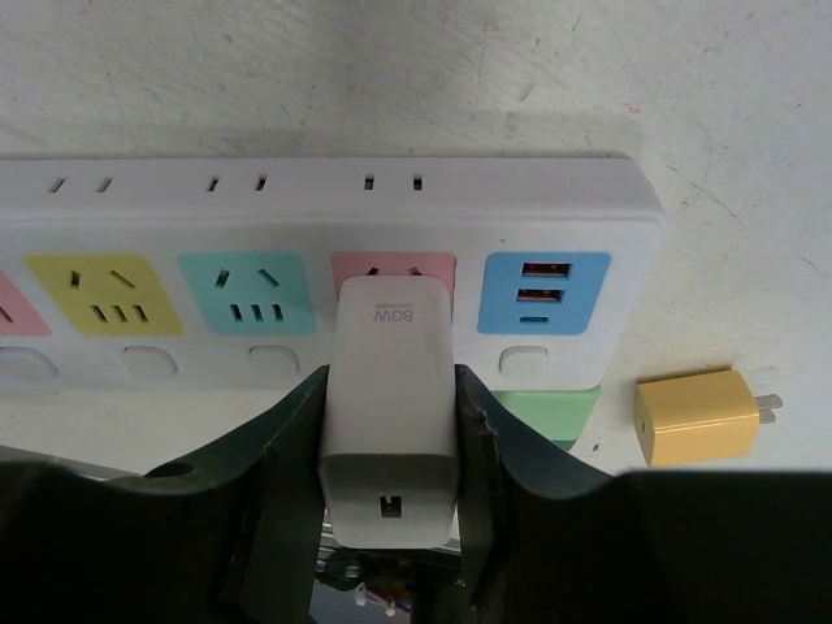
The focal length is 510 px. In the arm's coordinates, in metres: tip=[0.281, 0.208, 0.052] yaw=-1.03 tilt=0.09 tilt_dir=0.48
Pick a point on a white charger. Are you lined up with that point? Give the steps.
White charger: pixel (388, 464)
Spot straight below the gripper: (394, 376)
Gap right in the picture ≈ -0.001 m
Gap up in the picture ≈ 0.016 m, after correcting for the viewing angle (in raw pixels, the point is below the landing spot)
Picture right, in the arm's axes = (cos(yaw), sin(yaw)) = (cos(-1.03), sin(-1.03)) = (0.515, -0.857)
Picture up, in the arm's axes = (-sin(yaw), cos(yaw)) = (0.857, 0.515)
Move = gap right · picture right + gap up · picture up = -0.001 · (0.515, -0.857) + 0.016 · (0.857, 0.515) = (0.013, 0.009) m
Target = tip + move = (0.281, 0.208) + (0.013, 0.009) = (0.294, 0.217) m
Distance to move = √(0.013² + 0.009²) = 0.016 m
Lined up (within 0.02 m)? 0.016 < 0.02, so yes
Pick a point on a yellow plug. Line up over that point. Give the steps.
Yellow plug: pixel (703, 416)
Spot straight below the gripper: (394, 376)
Gap right in the picture ≈ 0.127 m
Gap up in the picture ≈ -0.061 m
Picture right, in the arm's axes = (cos(yaw), sin(yaw)) = (cos(-1.03), sin(-1.03)) = (0.515, -0.857)
Picture up, in the arm's axes = (-sin(yaw), cos(yaw)) = (0.857, 0.515)
Move = gap right · picture right + gap up · picture up = 0.127 · (0.515, -0.857) + (-0.061) · (0.857, 0.515) = (0.013, -0.140) m
Target = tip + move = (0.281, 0.208) + (0.013, -0.140) = (0.294, 0.068) m
Distance to move = √(0.013² + (-0.140)²) = 0.141 m
Already lined up (within 0.02 m)? 0.141 ≥ 0.02, so no
